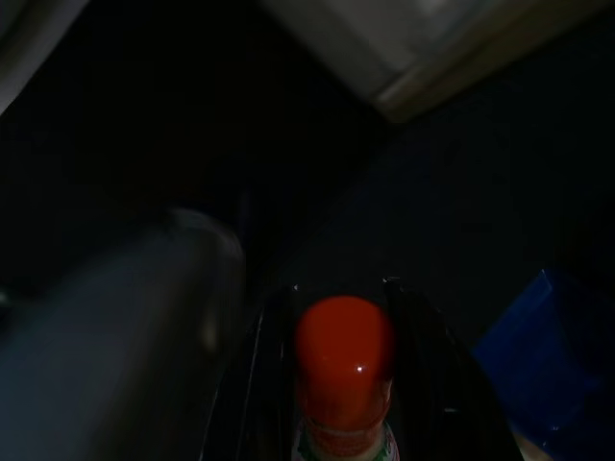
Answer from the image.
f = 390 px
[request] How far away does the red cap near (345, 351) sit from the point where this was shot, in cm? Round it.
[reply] About 8 centimeters.
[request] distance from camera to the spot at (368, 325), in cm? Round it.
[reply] About 9 centimeters.
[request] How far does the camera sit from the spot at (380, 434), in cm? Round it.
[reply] About 10 centimeters.
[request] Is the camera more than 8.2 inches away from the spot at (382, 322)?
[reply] No.
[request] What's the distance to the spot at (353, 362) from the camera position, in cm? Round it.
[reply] About 8 centimeters.
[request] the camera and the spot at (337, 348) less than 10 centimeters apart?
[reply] Yes.
